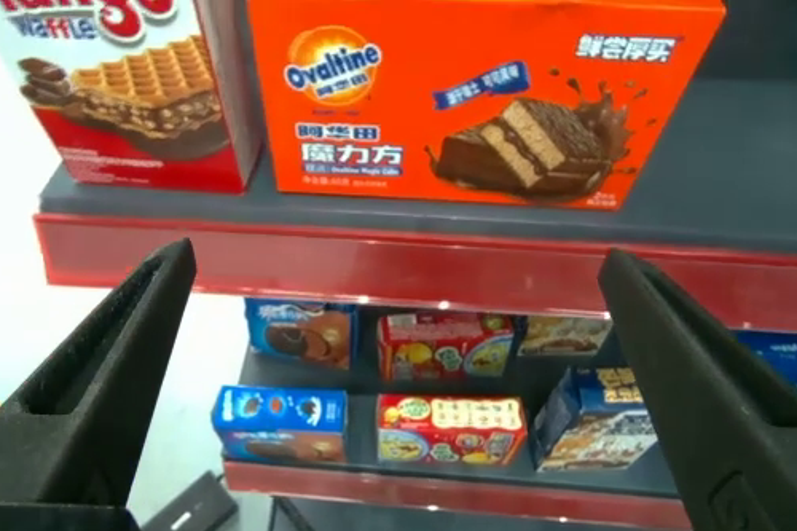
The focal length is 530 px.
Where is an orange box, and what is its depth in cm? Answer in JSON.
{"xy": [494, 101], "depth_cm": 21.4}
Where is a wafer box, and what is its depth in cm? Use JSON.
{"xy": [123, 64], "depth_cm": 20.7}
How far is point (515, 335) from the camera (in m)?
0.576
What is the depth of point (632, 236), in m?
0.257
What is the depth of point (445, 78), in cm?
20.8
